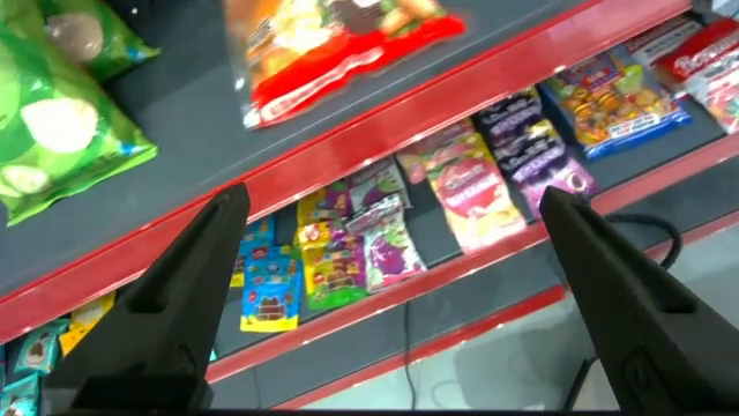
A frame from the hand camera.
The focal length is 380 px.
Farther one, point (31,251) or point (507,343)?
point (507,343)
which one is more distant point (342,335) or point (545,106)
point (342,335)
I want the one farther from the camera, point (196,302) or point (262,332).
point (262,332)
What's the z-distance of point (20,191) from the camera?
34.2 cm
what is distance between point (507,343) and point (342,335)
43.6 cm
